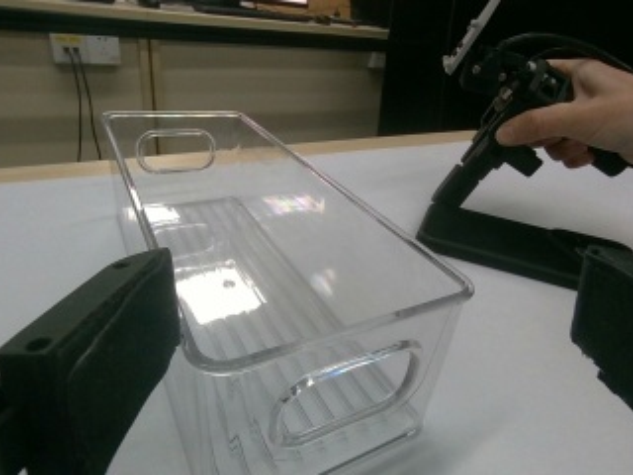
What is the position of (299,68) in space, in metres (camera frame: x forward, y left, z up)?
(1.708, 0.066, 0.672)

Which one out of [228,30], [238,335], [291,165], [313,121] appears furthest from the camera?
[313,121]

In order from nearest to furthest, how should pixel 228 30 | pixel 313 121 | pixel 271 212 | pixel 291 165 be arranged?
1. pixel 291 165
2. pixel 271 212
3. pixel 228 30
4. pixel 313 121

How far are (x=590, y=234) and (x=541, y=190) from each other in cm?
10.0

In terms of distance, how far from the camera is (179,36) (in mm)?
1034

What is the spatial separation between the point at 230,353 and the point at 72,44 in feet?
4.414

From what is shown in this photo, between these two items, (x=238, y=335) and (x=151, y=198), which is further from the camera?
(x=151, y=198)

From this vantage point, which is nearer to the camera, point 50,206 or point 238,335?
point 238,335

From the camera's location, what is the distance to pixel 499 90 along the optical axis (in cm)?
32.0

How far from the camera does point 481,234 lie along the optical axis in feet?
1.107

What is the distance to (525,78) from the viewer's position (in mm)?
307

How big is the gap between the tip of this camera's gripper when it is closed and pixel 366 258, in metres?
0.094

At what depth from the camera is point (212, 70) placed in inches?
59.94

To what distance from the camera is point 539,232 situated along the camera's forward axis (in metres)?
0.346

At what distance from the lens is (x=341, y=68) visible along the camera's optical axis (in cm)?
181.7

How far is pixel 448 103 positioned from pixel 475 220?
132.9 centimetres

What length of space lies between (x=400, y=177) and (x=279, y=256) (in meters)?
0.228

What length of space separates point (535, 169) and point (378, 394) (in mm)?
243

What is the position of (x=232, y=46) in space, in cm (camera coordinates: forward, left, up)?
(152.1, 29.5, 67.3)

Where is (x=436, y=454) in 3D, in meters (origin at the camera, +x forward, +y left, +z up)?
(0.174, -0.049, -0.089)

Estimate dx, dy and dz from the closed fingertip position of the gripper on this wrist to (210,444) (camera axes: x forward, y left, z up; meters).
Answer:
(0.014, 0.045, -0.053)

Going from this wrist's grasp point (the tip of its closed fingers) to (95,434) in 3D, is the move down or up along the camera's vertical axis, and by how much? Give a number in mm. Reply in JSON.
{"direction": "down", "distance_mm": 21}

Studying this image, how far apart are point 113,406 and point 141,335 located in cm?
1.2

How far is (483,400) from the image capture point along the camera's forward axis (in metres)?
0.201

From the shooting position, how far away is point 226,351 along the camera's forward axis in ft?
0.727

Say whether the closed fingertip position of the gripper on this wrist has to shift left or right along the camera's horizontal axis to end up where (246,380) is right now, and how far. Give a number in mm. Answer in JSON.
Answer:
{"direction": "left", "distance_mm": 33}

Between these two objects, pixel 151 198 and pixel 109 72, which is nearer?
pixel 151 198
